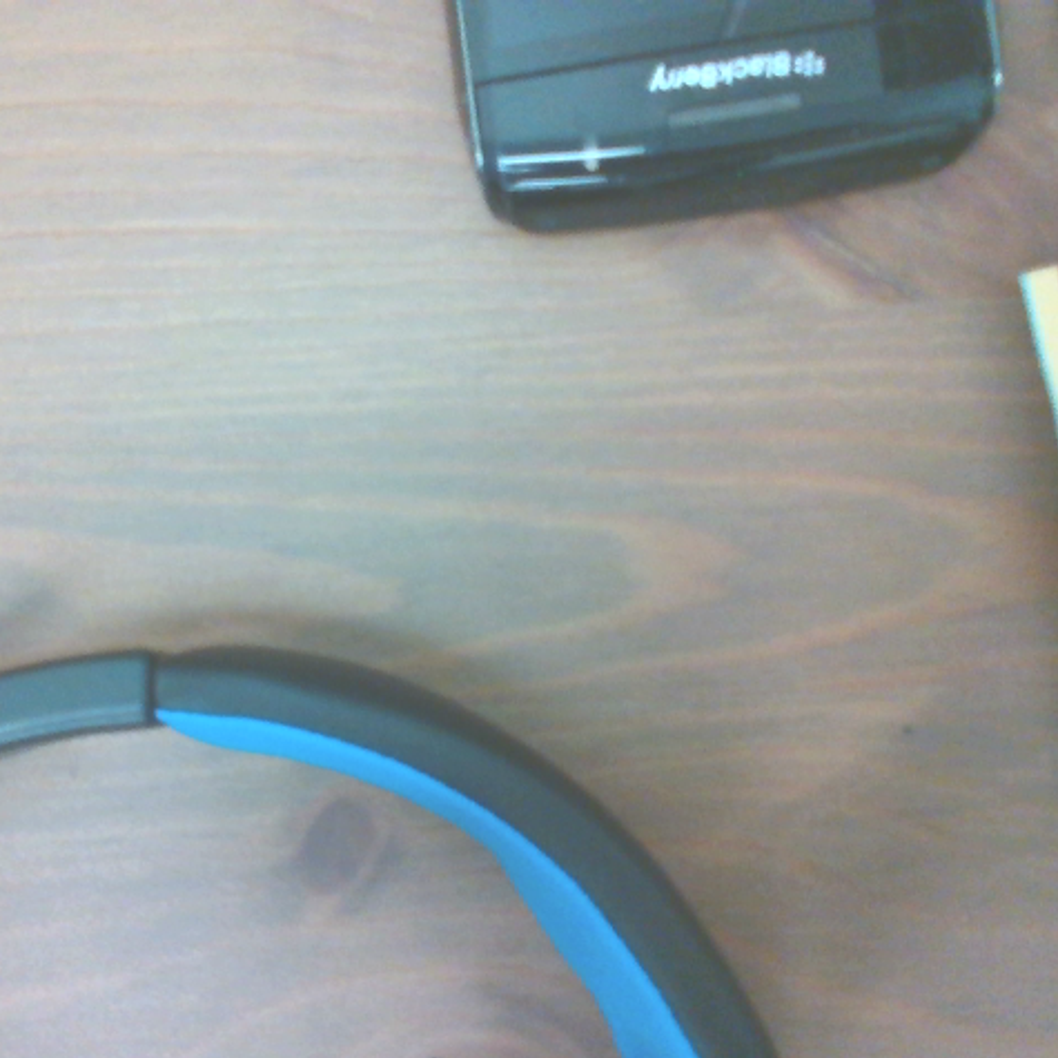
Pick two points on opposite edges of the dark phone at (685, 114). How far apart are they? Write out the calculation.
True size ≈ 5.8 cm
Endpoints: (466, 114), (992, 114)
Size in pixels = 992 - 466 = 526 px
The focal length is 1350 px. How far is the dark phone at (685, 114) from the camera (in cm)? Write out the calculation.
Depth = focal length * true size / size in pixels = 1350 * 5.8 / 526 = 14.9 cm
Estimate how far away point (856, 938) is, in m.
0.16
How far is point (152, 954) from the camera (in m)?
0.17
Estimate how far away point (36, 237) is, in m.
0.17
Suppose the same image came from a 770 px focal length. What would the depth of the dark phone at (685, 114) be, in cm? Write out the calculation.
Depth = focal length * true size / size in pixels = 770 * 5.8 / 526 = 8.5 cm
